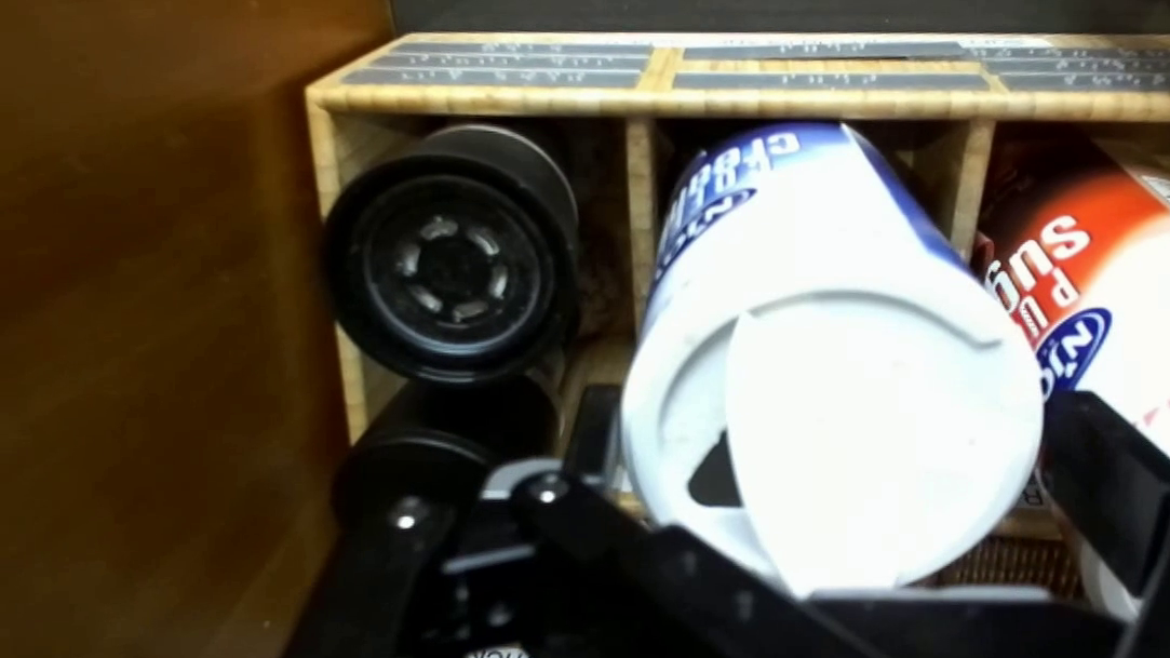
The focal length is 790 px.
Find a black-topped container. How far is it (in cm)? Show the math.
Position in the image: (454, 219)
Opposite edges: (325, 253), (576, 253)
Apparent size = 576 - 325 = 251 px
Real size ≈ 5.7 cm
Depth = focal length * real size / apparent size = 790 * 5.7 / 251 = 17.9 cm
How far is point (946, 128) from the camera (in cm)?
24.4
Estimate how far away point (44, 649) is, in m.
0.161
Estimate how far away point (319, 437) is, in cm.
26.3
